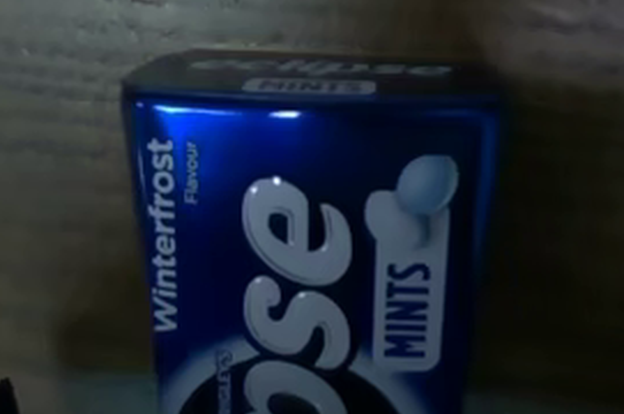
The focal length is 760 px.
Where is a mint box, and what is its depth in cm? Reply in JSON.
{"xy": [305, 304], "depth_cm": 7.8}
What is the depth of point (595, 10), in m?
0.09
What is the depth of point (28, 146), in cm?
9.5
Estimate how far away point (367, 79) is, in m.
0.08
